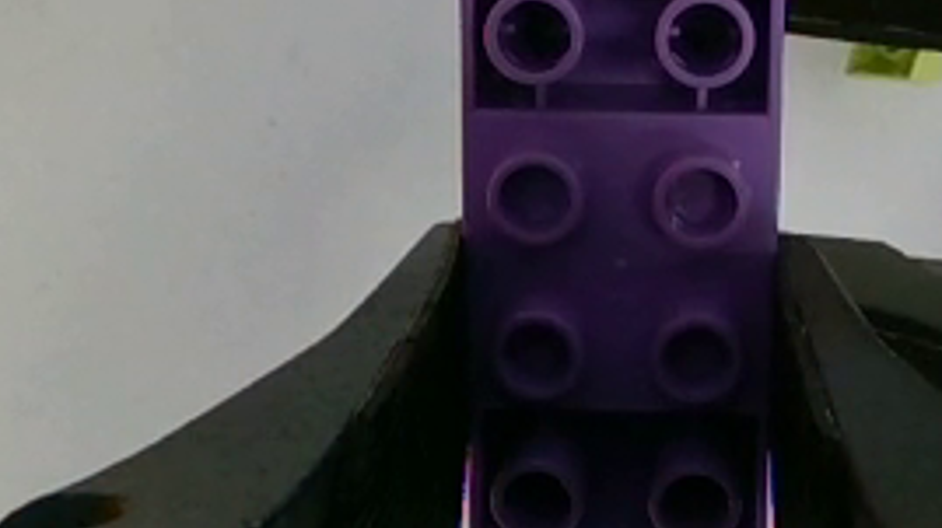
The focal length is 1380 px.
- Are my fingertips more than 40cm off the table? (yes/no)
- No
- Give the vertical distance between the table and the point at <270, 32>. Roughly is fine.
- It's 0cm up.
